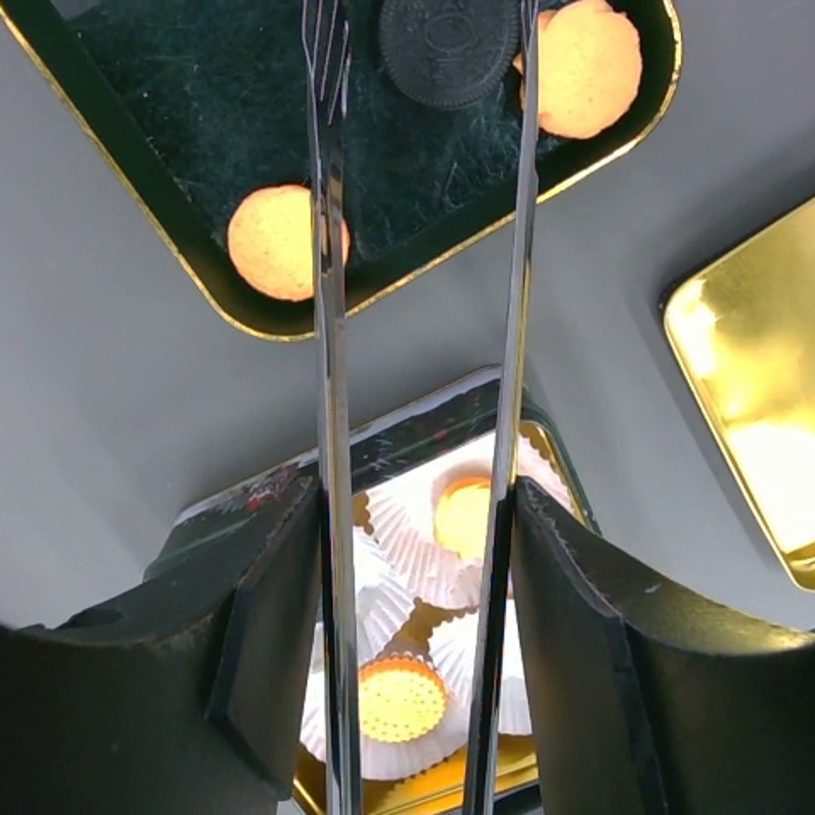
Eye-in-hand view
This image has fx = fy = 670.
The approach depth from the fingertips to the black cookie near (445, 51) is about 15 centimetres.
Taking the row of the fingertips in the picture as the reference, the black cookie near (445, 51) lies above it.
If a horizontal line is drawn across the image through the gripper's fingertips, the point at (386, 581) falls below it.
